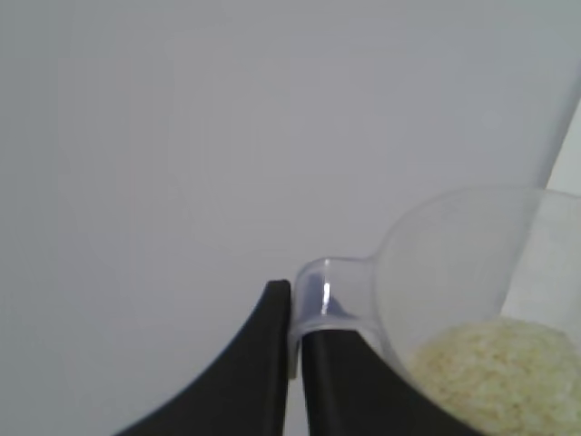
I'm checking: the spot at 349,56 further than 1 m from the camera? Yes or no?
No.
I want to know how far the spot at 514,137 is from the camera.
I'd say 0.523 m.
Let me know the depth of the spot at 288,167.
Approximately 0.474 m.
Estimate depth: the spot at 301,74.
Around 0.501 m.
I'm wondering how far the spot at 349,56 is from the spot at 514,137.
Best guess: 0.203 m.
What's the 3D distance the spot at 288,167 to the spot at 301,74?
Just about 0.105 m.
